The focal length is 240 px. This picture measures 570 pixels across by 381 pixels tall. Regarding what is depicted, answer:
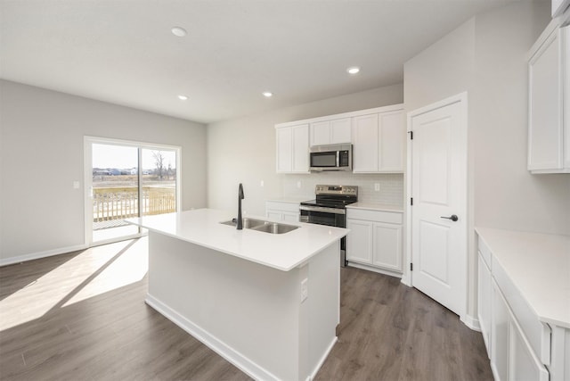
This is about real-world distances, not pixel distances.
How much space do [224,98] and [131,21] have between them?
213cm

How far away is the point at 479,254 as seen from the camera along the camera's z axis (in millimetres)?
2020

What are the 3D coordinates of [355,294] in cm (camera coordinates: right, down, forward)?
(82, 121, 275)

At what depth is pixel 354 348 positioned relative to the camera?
6.15 feet

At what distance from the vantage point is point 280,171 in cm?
471

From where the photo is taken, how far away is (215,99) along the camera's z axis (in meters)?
4.31

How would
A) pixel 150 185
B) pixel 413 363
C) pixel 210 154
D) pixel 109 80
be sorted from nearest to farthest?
pixel 413 363 < pixel 109 80 < pixel 150 185 < pixel 210 154

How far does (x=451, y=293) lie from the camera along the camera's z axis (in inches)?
92.0

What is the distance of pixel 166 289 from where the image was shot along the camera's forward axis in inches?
91.7

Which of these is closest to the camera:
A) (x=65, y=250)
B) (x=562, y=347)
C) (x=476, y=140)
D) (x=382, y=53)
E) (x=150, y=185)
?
(x=562, y=347)

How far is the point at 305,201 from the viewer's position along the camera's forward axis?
4234 millimetres

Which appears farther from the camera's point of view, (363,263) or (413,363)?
(363,263)

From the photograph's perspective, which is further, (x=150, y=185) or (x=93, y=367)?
(x=150, y=185)

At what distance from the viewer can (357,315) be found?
2334 mm

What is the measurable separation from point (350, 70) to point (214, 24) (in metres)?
1.82

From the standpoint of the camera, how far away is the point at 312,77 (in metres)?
3.39

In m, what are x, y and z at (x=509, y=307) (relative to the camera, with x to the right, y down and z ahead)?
(1.11, 0.58, 1.17)

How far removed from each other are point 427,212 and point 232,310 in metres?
2.24

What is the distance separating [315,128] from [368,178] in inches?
48.6

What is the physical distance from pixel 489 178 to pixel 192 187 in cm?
586

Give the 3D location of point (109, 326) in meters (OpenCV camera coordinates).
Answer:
(-1.60, 1.23, 2.16)

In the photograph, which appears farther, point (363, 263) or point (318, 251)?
point (363, 263)

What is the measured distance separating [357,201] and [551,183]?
2.32 m
